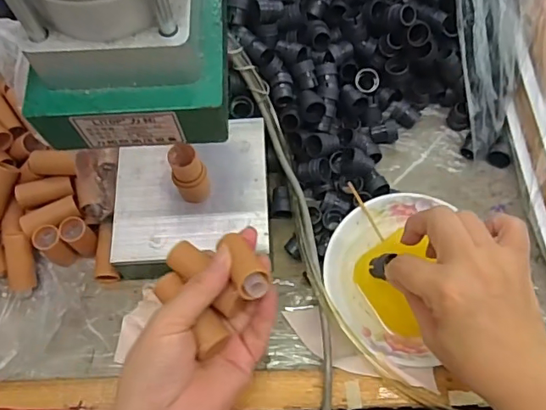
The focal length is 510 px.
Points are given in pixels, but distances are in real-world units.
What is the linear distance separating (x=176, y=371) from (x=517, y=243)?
228mm

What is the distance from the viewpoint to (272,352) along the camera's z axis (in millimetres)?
408

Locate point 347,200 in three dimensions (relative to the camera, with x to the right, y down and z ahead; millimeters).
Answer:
(63, -4, 439)

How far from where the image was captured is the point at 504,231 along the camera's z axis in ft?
1.118

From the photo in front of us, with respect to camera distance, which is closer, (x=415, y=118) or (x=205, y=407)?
(x=205, y=407)

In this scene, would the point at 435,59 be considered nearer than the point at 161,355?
No

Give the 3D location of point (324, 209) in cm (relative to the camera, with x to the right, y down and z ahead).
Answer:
(4.3, 0.4, 43.4)

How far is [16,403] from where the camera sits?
0.383m

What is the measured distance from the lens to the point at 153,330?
0.293 m

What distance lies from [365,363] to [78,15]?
0.964 feet

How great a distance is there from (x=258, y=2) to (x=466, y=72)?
0.188m

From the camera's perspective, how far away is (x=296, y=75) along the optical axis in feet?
1.444

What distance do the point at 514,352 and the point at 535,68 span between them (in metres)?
0.268

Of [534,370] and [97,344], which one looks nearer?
[534,370]

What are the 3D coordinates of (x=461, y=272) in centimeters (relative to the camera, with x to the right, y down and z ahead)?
(11.5, 4.1, 31.4)

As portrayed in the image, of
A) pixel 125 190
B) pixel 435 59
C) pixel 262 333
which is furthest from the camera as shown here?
pixel 435 59

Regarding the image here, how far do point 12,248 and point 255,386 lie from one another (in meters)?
0.227

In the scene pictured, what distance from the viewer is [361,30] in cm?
45.2

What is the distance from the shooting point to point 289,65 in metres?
0.441

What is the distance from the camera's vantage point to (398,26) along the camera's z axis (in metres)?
0.439

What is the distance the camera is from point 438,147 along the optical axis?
47.3 cm

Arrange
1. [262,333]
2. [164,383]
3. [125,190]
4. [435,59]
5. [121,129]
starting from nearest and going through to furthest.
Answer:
[121,129], [164,383], [262,333], [125,190], [435,59]

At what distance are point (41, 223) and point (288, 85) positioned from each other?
0.759 feet
